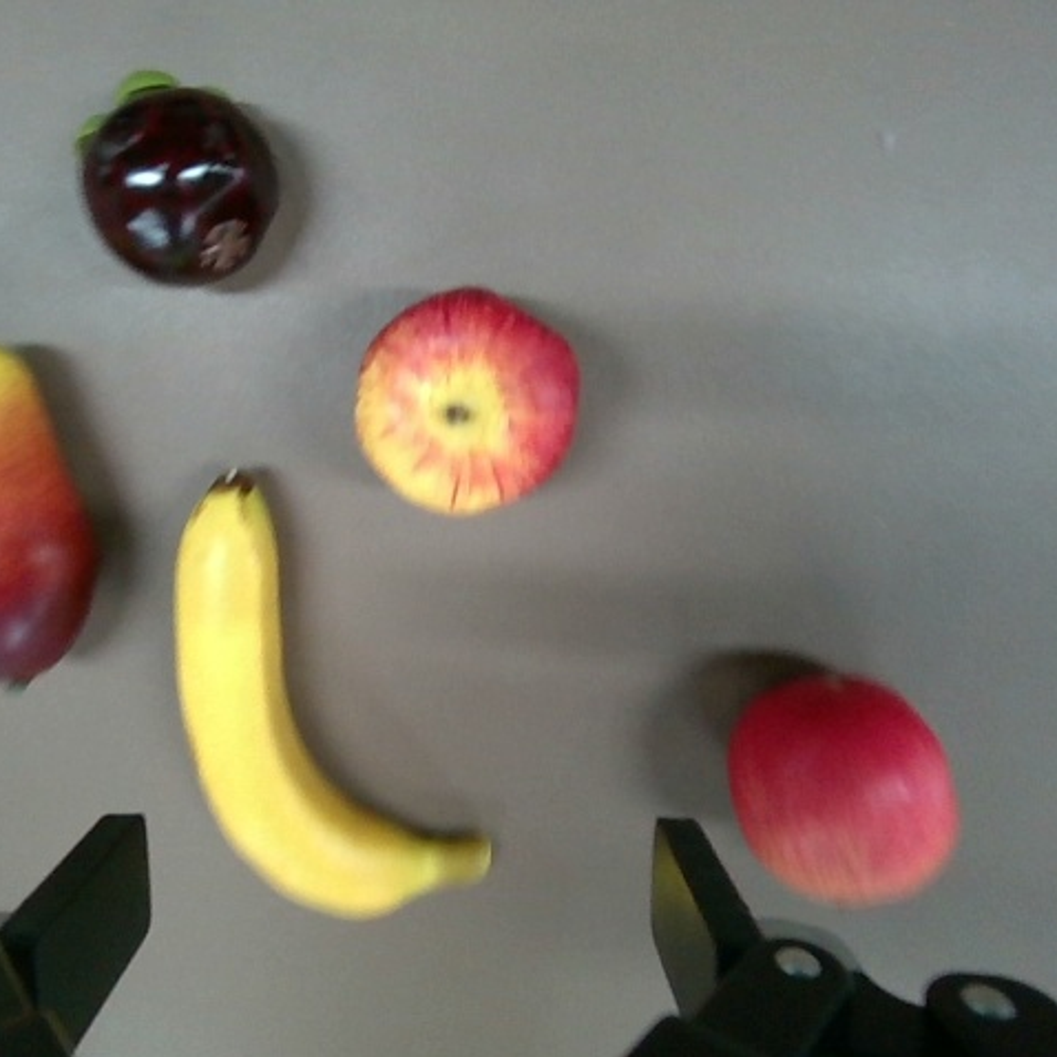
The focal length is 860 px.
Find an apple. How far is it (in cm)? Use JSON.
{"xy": [469, 388], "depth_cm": 25.5}
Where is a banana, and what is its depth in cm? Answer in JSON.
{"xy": [321, 850], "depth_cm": 33.2}
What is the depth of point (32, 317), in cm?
31.4
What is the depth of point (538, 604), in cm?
33.6
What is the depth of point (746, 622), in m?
0.335
